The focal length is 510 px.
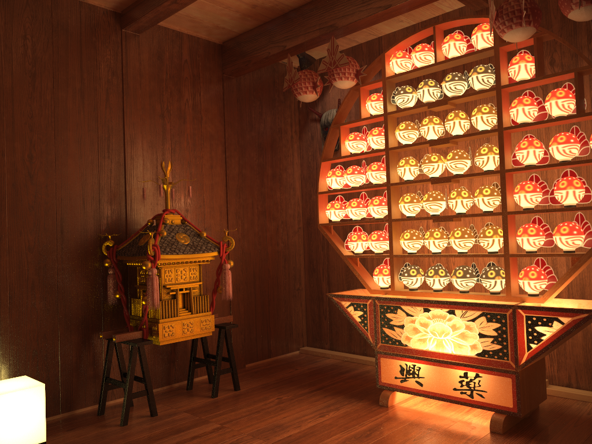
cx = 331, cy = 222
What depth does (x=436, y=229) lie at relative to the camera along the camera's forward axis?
2.97 meters

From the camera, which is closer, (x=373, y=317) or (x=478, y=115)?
(x=478, y=115)

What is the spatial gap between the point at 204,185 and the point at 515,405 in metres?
2.54

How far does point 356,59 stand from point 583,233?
2390 millimetres

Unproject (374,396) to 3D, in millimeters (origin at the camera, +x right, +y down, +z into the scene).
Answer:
(264, 1072, 3131)

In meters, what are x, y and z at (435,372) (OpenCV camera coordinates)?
(0.57, 0.82, 2.80)

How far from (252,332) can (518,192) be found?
239 centimetres

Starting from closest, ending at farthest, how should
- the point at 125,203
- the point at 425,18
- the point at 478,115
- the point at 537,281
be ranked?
the point at 537,281 < the point at 478,115 < the point at 125,203 < the point at 425,18

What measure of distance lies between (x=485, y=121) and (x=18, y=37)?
105 inches

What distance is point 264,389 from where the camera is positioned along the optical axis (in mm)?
3365

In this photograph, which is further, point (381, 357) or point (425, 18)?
point (425, 18)

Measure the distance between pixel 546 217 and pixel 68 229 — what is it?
2900mm

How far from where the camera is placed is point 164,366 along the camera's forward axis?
11.4 ft

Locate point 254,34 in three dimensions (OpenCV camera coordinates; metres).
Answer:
(-0.57, -1.37, 3.72)

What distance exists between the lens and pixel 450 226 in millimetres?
3572

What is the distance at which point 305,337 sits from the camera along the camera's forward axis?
4501 millimetres

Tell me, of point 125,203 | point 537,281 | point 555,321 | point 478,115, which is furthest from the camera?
point 125,203

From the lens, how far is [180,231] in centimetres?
314

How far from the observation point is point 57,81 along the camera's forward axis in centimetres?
306

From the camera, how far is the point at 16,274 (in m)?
2.85

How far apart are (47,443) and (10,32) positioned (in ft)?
7.36

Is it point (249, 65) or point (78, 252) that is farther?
point (249, 65)

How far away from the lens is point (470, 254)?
2.79 metres
